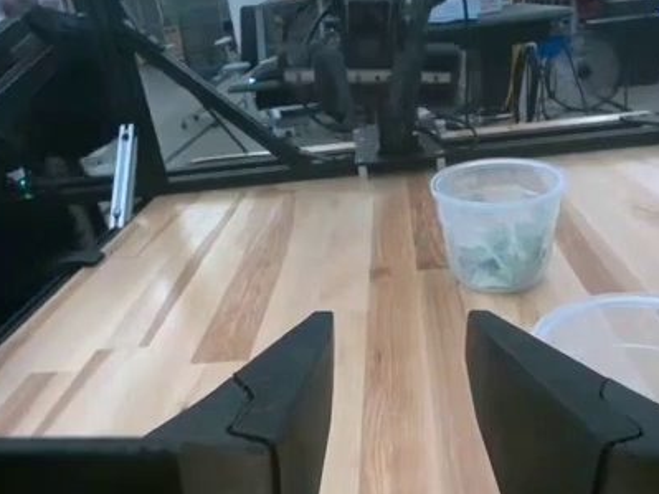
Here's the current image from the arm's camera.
Prompt: How far is the point at (23, 301) away from the point at (121, 58)?
A: 16.9 cm
B: 33.7 cm
Response: B

Prompt: What's the spatial distance between the point at (640, 35) and the point at (459, 174)?
A: 390.4 cm
B: 780.7 cm
Response: A

Prompt: Does the camera see the point at (511, 437) from a shorter distance than the point at (10, 197)?
A: Yes
B: No
Response: A

Prompt: Distance of the point at (121, 58) from the lens?
A: 126.7 cm
B: 223.5 cm
C: 394.5 cm
D: 71.8 cm
Response: D

